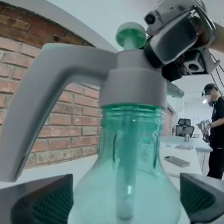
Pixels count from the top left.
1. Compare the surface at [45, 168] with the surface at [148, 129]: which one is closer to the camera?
the surface at [148, 129]
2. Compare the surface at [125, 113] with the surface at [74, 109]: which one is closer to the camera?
the surface at [125, 113]
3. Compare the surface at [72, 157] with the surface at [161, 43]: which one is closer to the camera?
the surface at [161, 43]
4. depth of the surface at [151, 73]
about 98 millimeters
